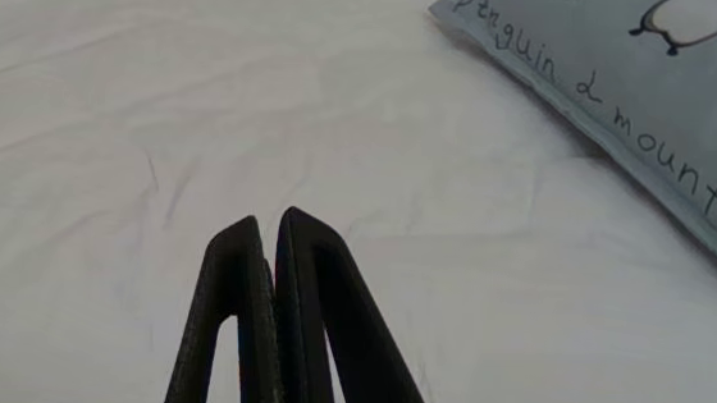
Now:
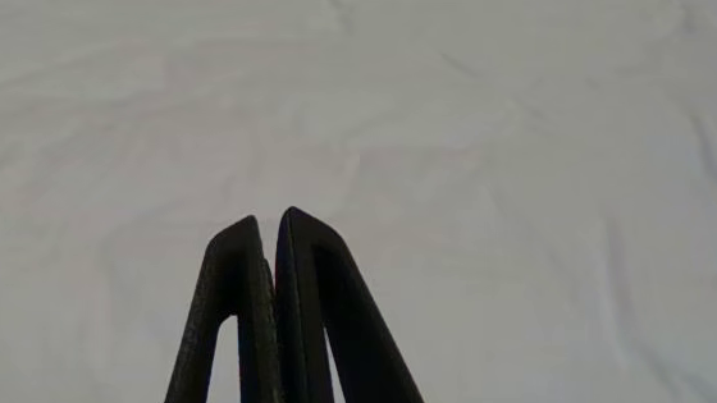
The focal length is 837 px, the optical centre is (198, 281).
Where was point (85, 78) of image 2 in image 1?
[242, 89]
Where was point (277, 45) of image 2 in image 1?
[419, 55]
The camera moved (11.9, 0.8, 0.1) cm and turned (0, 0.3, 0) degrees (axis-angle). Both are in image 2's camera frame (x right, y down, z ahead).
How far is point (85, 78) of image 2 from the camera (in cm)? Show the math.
Same point in image 1: (242, 89)
Lens distortion: small
Without the rotation = (242, 89) rotated by (0, -0.3, 0) degrees = (238, 89)
Parallax in x = 238 - 85 = 153 px
Pixels from centre = 238 - 198 = 40 px
Depth = (focal length × move right - pixels from centre × move ahead) / parallax = (837 × 11.9 - 40 × 0.1) / 153 = (9960.3 - 4) / 153 = 9956.3 / 153 = 65.1 cm
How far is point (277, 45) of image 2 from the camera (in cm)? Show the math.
Same point in image 1: (419, 55)
Lens distortion: small
Without the rotation = (419, 55) rotated by (0, -0.3, 0) degrees = (414, 55)
Parallax in x = 414 - 277 = 137 px
Pixels from centre = 414 - 198 = 216 px
Depth = (focal length × move right - pixels from centre × move ahead) / parallax = (837 × 11.9 - 216 × 0.1) / 137 = (9960.3 - 21.6) / 137 = 9938.7 / 137 = 72.5 cm
